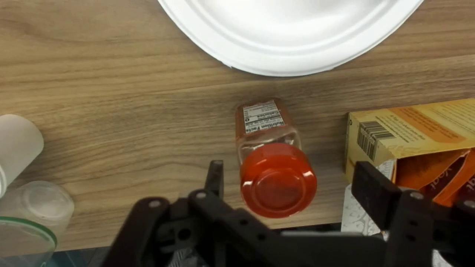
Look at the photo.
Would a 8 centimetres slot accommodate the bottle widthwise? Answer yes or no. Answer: yes
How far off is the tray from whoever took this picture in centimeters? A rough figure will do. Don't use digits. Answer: twenty-one centimetres
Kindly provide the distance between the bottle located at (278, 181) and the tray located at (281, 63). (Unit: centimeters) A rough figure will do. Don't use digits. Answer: ten centimetres
